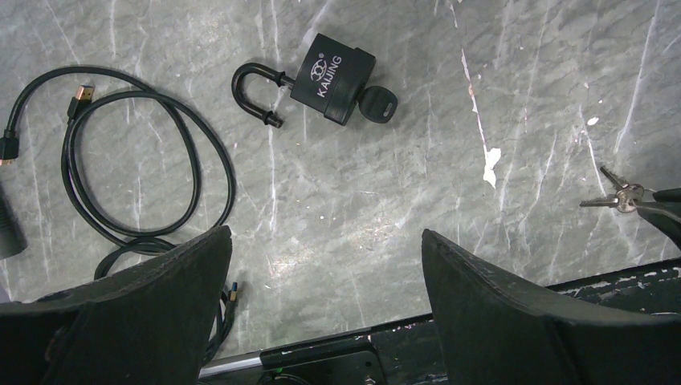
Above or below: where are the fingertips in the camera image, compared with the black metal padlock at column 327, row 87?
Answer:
below
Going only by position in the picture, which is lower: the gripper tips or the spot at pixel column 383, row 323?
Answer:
the spot at pixel column 383, row 323
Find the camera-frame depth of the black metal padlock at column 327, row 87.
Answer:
around 10.2 inches
